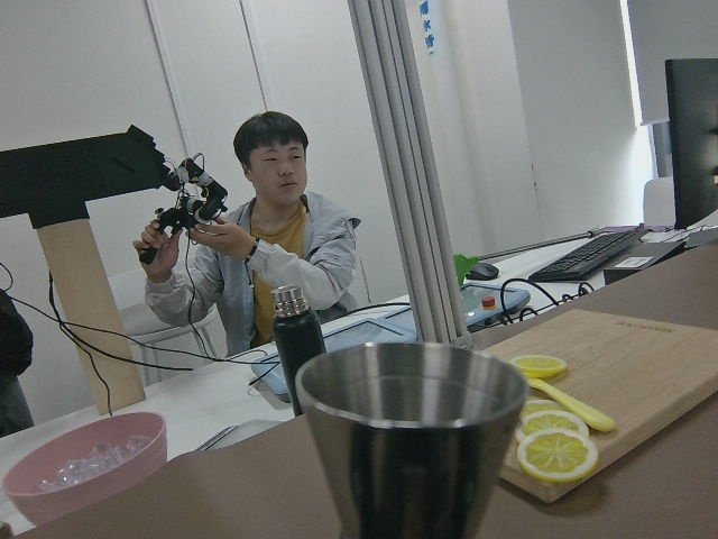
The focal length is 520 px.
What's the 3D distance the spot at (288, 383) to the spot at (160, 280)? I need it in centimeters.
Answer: From the spot at (288, 383) to the spot at (160, 280) it is 65.7 centimeters.
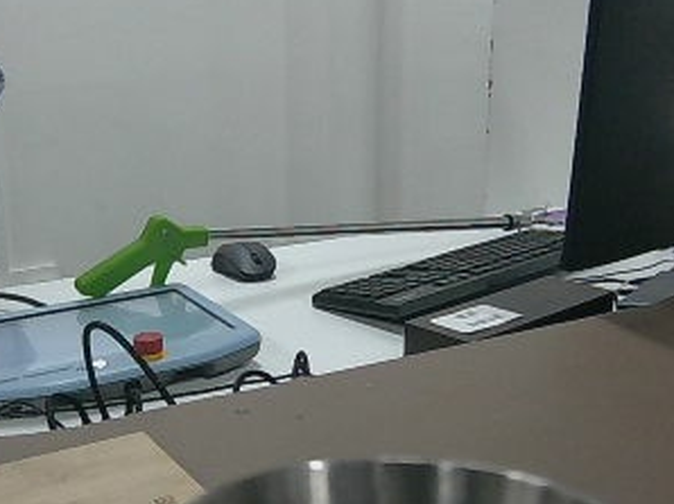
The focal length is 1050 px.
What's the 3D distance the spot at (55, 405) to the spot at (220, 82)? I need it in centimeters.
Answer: From the spot at (55, 405) to the spot at (220, 82) it is 197.2 centimeters.
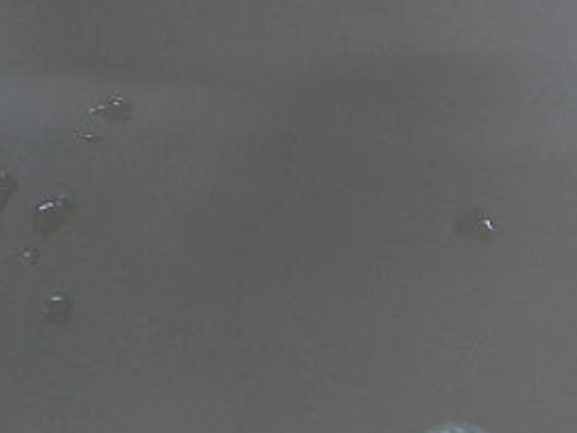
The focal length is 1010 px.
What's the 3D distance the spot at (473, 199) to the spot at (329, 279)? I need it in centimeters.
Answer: From the spot at (473, 199) to the spot at (329, 279) it is 6.7 centimeters.
